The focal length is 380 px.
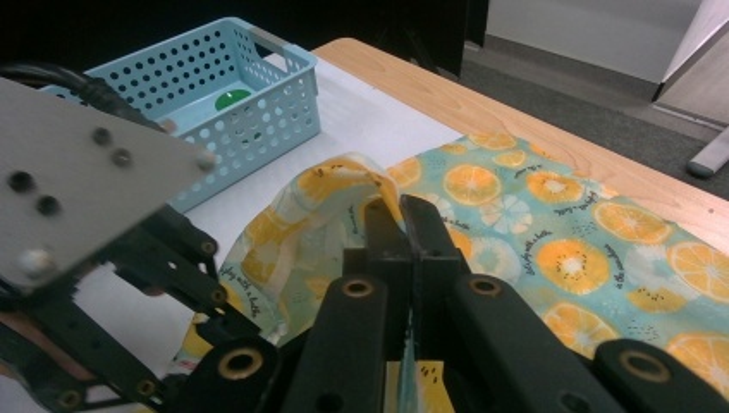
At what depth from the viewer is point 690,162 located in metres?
1.10

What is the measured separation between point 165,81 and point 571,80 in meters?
1.55

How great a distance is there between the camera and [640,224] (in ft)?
0.93

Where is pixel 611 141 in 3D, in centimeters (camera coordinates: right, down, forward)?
(83.4, -21.6, 125.1)

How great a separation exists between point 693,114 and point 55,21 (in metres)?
1.83

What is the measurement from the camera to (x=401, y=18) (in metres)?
1.40

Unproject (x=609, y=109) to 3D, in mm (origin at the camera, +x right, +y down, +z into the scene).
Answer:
(902, -355, 1362)

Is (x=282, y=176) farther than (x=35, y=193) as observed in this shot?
Yes

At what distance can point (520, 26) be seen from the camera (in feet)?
5.24

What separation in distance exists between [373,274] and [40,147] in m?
0.09

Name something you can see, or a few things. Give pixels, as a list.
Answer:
- bag (336, 195)

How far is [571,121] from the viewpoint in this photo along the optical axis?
1.35 meters

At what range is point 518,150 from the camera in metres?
0.36

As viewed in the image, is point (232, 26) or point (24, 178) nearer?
point (24, 178)

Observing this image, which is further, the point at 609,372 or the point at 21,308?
the point at 21,308

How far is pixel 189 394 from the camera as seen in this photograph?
51mm

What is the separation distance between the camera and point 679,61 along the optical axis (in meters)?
1.32

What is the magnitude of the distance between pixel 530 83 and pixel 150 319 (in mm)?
1626
